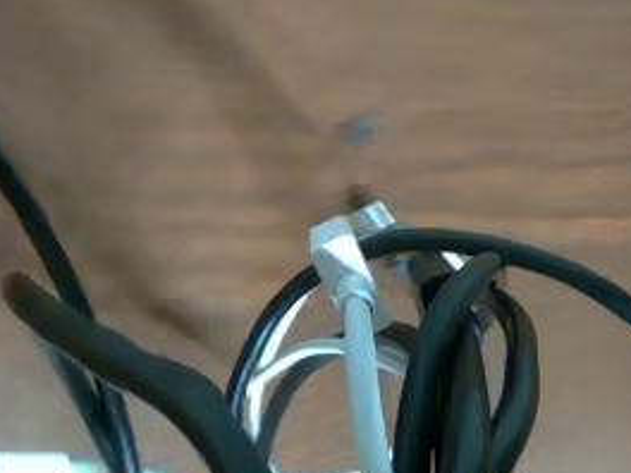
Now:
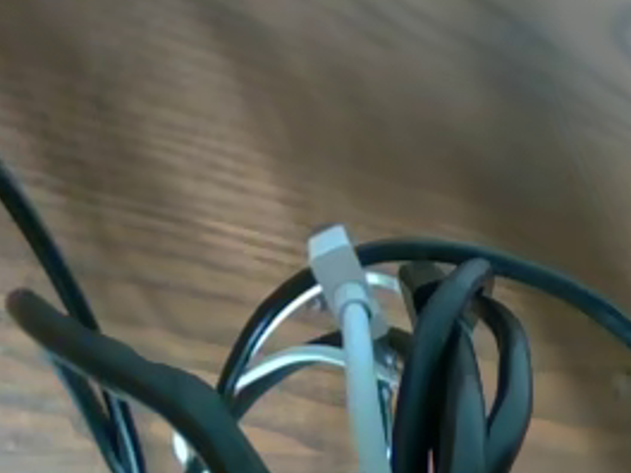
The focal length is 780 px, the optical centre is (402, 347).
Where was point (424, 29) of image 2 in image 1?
out of view
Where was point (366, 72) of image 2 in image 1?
out of view
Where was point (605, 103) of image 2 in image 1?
out of view
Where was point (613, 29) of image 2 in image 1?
out of view
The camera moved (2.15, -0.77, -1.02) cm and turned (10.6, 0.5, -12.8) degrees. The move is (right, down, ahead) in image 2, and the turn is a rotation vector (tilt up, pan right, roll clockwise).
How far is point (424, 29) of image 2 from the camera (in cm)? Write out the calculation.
In image 1: out of view, so can't triangulate
Depth by eye ≈ 37.7 cm
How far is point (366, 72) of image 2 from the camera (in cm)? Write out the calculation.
In image 1: out of view, so can't triangulate
Depth by eye ≈ 35.6 cm
